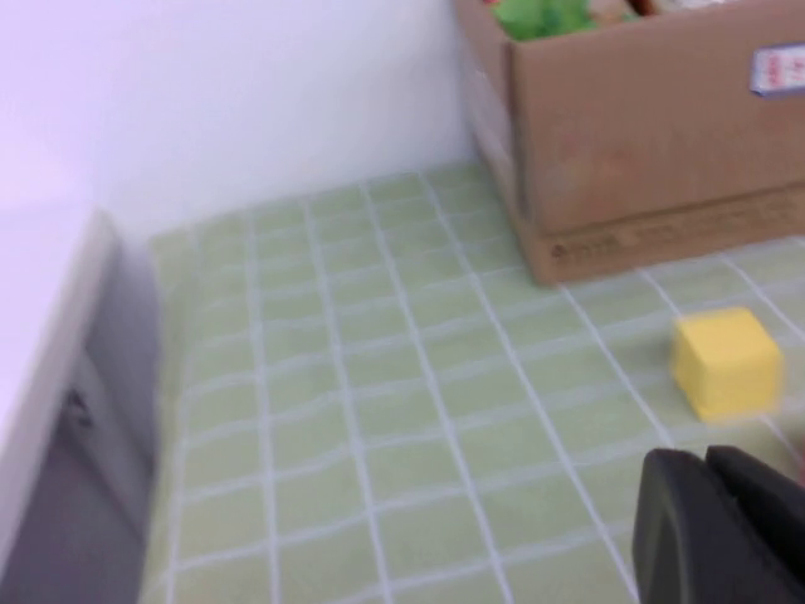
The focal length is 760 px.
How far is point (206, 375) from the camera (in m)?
0.45
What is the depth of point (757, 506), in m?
0.09
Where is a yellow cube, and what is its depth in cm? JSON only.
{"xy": [728, 363], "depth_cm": 34.4}
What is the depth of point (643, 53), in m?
0.38
